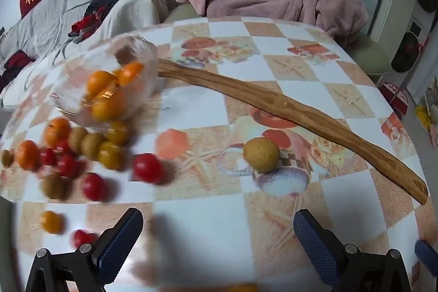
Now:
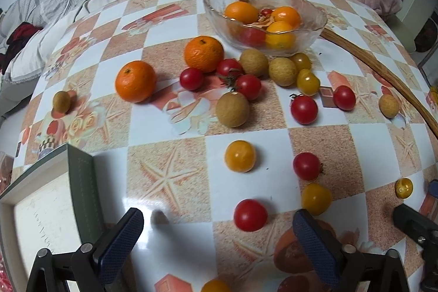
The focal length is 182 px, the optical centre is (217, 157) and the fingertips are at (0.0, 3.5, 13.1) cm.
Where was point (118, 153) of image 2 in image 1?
[20, 204]
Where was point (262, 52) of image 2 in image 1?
[87, 127]
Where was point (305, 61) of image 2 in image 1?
[117, 131]
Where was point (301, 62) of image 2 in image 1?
[112, 133]
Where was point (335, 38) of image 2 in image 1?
[204, 80]
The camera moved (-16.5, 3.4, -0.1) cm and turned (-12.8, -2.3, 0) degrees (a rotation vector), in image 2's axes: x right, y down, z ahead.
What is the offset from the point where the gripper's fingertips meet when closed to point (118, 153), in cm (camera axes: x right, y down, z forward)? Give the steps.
Match in image 1: (20, 204)
Lens distortion: too large to triangulate
Depth by eye ≈ 14.0 cm
Right of the camera ≈ -8.5 cm
Down from the camera ≈ -0.4 cm
Offset = (right, down, depth) − fingertips = (-8.5, -0.4, 14.0) − (0.0, 3.5, 13.1) = (-8.5, -3.9, 0.9) cm
Would closing now pinch that exact spot? no
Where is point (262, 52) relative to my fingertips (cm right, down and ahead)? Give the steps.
Match in image 1: (87, 127)
Lens distortion: too large to triangulate
Depth by eye ≈ 14.2 cm
Right of the camera ≈ 4.1 cm
Down from the camera ≈ -9.6 cm
Offset = (right, down, depth) − fingertips = (4.1, -9.6, 14.2) − (0.0, 3.5, 13.1) = (4.1, -13.1, 1.1) cm
Would closing now pinch that exact spot? no
